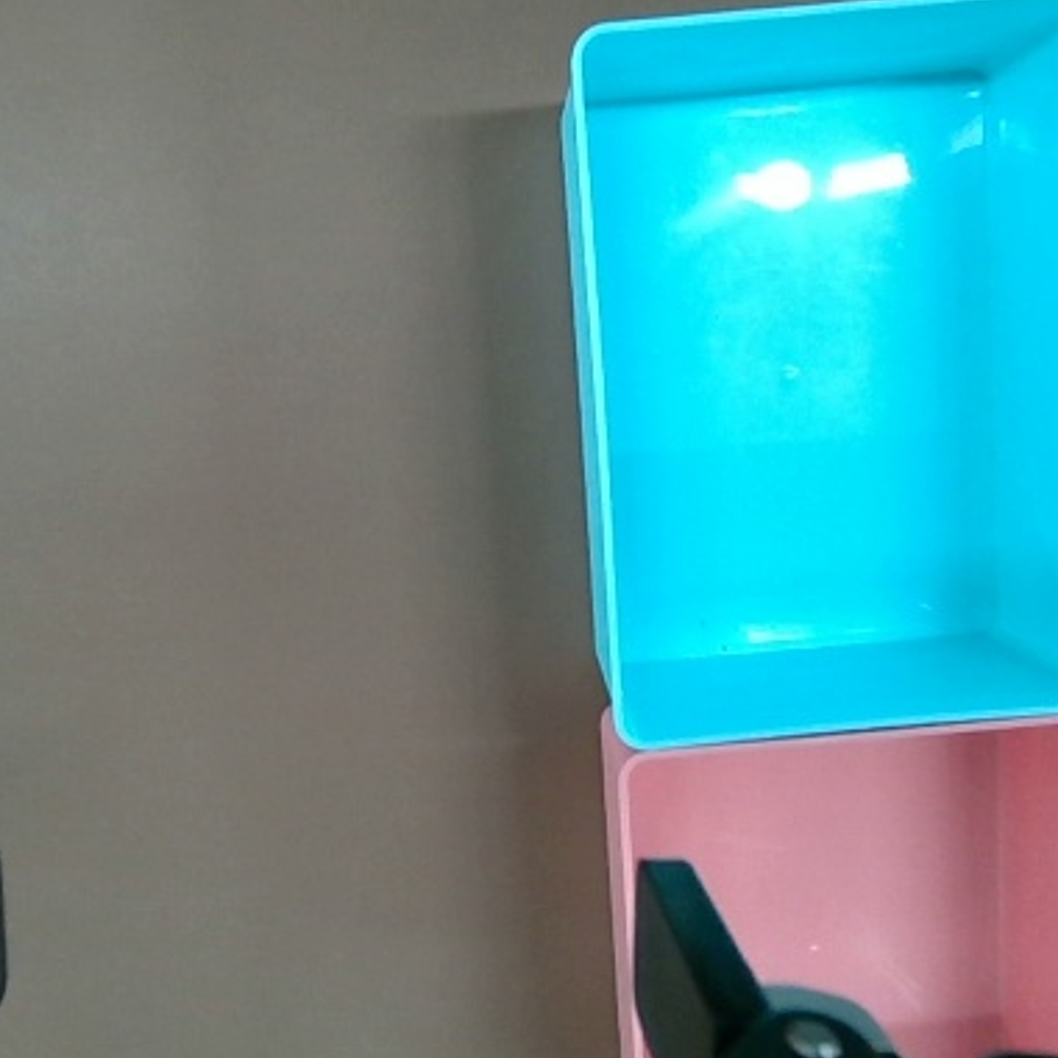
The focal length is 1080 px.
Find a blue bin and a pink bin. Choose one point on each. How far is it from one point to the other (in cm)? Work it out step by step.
Blue bin: at (853, 215), depth ≈ 56.2 cm
Pink bin: at (928, 875), depth ≈ 59.6 cm
Difference in the image plane ≈ 36.3 cm
Depth difference = 59.6 − 56.2 = 3.4 cm
Distance = √(difference in the image plane² + depth difference²) = √(36.3² + 3.4²) = 36.5 cm
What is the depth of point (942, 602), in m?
0.587
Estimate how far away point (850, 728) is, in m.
0.495
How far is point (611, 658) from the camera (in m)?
0.500
